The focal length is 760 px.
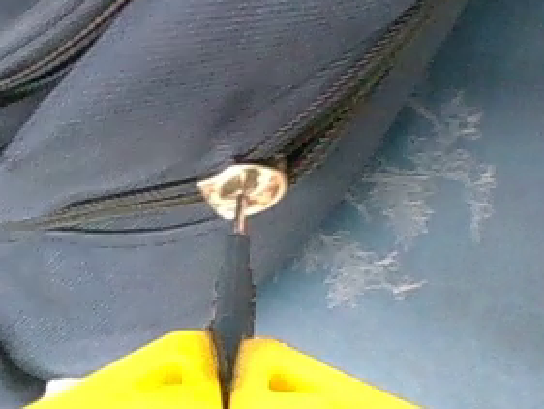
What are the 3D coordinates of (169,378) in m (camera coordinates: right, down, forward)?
(-0.011, 0.018, 0.083)

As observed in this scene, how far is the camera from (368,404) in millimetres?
78

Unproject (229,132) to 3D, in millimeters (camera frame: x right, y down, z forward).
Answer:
(-7, -12, 126)

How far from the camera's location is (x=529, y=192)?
17.5 centimetres

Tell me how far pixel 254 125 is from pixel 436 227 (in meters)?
0.071

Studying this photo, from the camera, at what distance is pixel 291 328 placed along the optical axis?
19.0 centimetres

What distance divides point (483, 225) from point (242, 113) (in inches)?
3.07

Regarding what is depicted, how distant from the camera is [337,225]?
18.9cm

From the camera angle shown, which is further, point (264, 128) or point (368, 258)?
point (368, 258)

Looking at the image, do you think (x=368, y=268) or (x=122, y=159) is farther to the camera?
(x=368, y=268)

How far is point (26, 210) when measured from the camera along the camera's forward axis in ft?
0.457

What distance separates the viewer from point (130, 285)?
0.158m

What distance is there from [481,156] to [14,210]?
0.340 feet

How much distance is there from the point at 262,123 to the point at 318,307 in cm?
7.4

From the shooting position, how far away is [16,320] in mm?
168

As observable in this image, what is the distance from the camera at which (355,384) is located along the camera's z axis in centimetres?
8.2

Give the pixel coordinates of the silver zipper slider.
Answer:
[244,190]
